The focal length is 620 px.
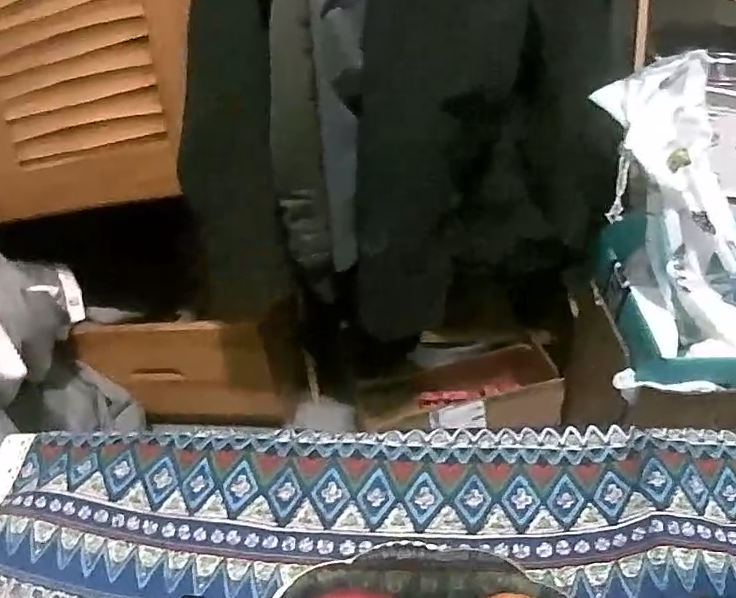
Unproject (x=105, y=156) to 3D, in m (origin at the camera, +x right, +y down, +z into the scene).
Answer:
(-0.330, -0.191, 0.713)

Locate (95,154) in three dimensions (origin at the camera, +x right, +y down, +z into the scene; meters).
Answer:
(-0.345, -0.196, 0.714)

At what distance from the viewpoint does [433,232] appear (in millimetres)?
610

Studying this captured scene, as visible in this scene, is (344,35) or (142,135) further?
(142,135)

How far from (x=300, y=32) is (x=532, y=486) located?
0.45 metres

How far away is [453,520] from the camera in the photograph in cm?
42.0

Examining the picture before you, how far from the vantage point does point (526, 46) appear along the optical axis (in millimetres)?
585

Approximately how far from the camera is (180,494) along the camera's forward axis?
0.45 m

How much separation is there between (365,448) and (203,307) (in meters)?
0.52

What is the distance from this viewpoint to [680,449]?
41.9 cm

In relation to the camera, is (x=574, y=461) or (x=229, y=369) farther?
(x=229, y=369)

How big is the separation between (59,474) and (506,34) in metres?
0.55

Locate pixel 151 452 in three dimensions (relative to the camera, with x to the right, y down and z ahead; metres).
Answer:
(-0.180, 0.118, 0.471)

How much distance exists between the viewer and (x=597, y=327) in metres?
0.70

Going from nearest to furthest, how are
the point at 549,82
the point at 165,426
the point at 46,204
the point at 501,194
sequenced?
the point at 549,82, the point at 501,194, the point at 46,204, the point at 165,426

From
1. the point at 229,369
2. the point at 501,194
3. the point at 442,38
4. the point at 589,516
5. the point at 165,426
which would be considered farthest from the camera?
the point at 165,426

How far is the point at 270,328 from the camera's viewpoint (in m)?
0.88

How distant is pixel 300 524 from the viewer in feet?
1.41

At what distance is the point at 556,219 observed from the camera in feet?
2.19

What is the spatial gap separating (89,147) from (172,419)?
18.91 inches

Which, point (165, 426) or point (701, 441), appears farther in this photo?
point (165, 426)

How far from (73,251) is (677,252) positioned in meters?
0.91

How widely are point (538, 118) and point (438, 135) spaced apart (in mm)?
149
